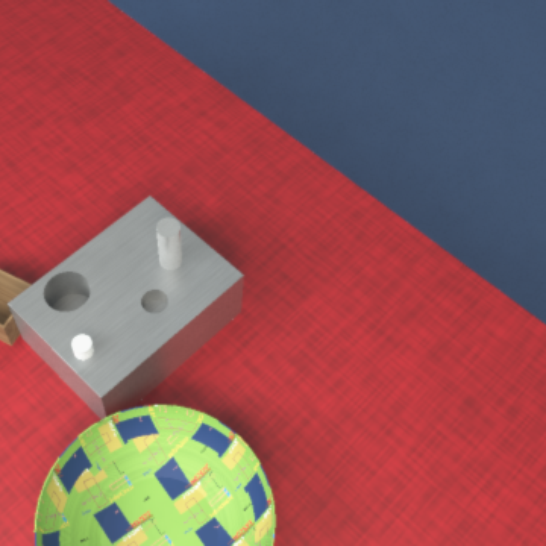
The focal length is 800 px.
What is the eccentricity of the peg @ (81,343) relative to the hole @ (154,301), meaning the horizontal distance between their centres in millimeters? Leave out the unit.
73
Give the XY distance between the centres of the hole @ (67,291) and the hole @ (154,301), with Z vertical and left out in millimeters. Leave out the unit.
76
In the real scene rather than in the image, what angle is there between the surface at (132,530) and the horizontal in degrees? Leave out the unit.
0
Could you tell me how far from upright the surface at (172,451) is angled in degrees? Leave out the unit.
50
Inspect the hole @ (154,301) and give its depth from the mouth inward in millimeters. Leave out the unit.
18
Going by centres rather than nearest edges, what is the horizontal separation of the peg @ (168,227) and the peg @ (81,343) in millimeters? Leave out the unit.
112
